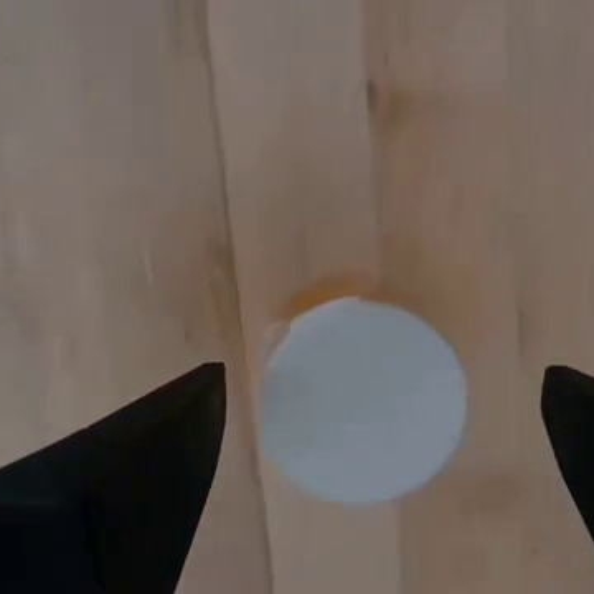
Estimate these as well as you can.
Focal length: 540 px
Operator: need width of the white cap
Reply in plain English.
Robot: 4.8 cm, roughly.
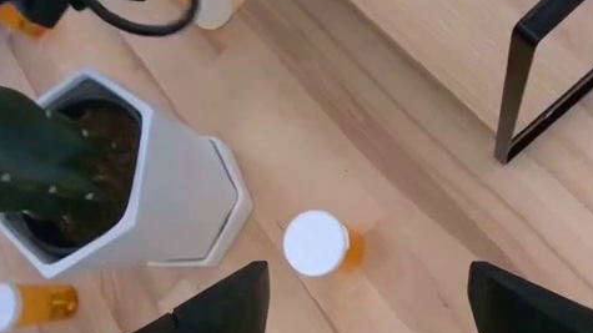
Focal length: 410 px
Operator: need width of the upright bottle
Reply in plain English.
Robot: 4.3 cm, roughly.
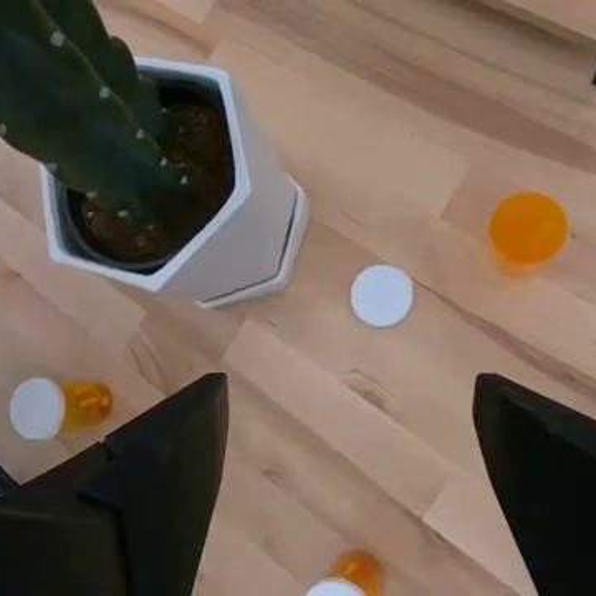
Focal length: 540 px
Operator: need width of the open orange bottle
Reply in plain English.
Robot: 4.7 cm, roughly.
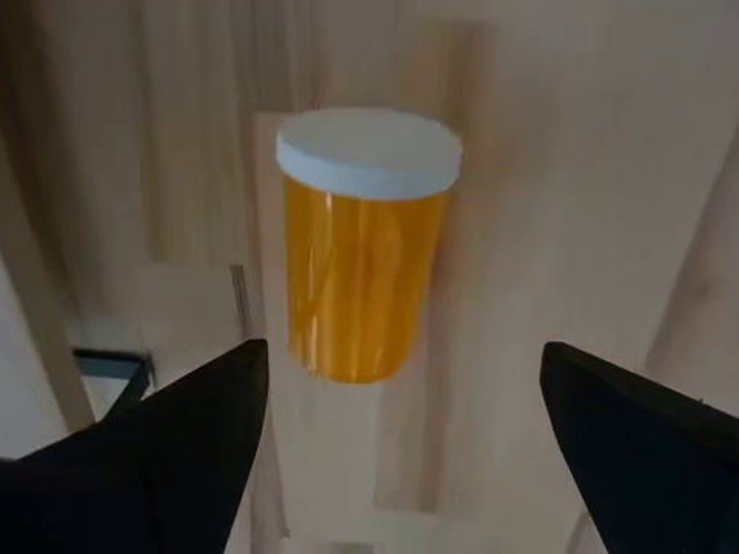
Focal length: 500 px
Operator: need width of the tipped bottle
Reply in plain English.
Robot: 3.8 cm, roughly.
